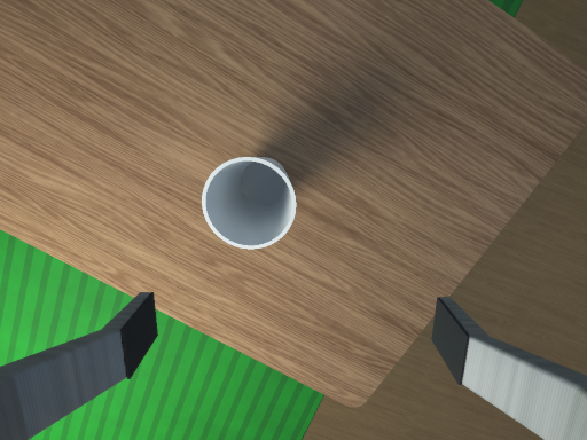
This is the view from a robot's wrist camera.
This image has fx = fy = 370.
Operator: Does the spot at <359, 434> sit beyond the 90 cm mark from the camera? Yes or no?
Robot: Yes
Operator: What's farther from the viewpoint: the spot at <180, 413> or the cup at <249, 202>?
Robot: The spot at <180, 413>
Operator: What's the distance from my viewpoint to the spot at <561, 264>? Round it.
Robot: Roughly 126 cm
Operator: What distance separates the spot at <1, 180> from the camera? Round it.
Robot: Roughly 40 cm
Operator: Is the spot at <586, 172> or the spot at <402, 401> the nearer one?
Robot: The spot at <586, 172>
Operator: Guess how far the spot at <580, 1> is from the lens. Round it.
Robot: Roughly 104 cm
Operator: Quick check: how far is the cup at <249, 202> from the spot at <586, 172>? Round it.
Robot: Roughly 127 cm
